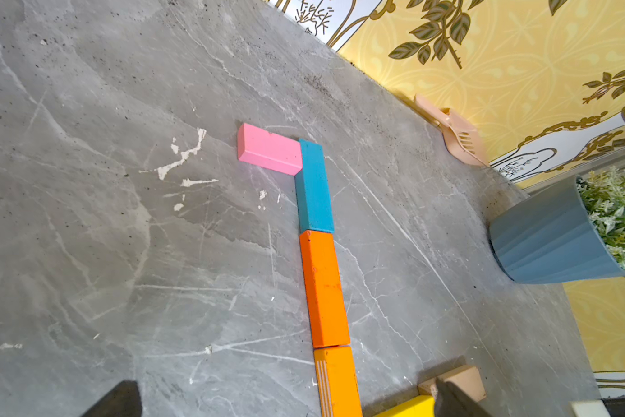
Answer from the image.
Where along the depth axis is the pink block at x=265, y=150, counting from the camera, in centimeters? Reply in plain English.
From the lens, the pink block at x=265, y=150 is about 26.4 cm away.
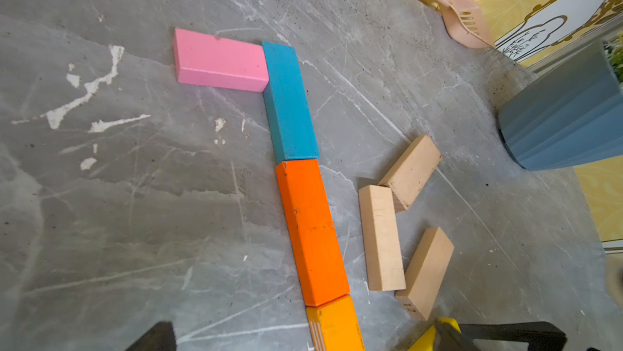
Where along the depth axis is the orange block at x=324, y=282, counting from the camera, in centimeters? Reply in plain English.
From the lens, the orange block at x=324, y=282 is about 16.9 cm away.
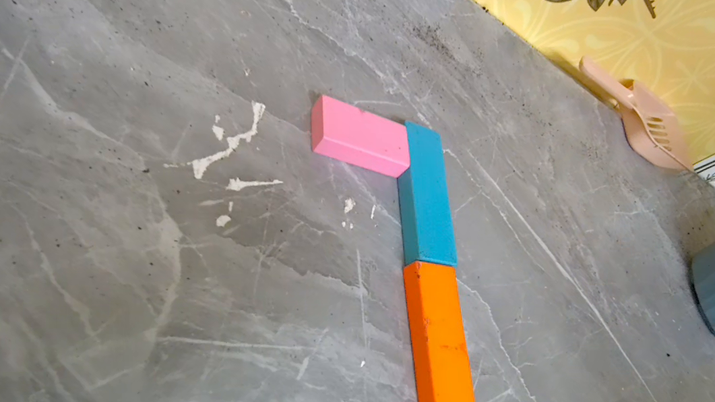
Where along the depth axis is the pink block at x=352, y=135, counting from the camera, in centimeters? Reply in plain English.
From the lens, the pink block at x=352, y=135 is about 25.9 cm away.
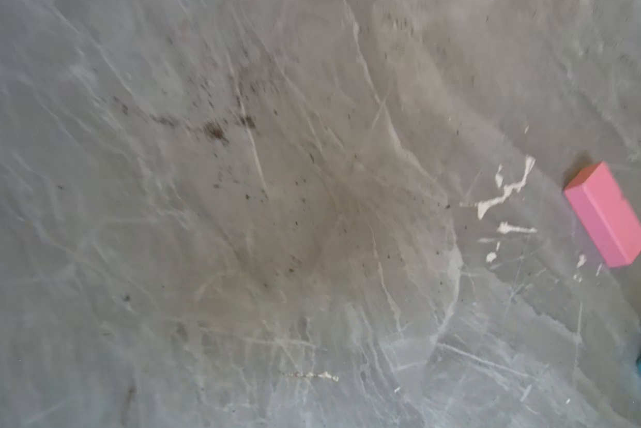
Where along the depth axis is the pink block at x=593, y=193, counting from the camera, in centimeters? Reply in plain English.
From the lens, the pink block at x=593, y=193 is about 22.0 cm away.
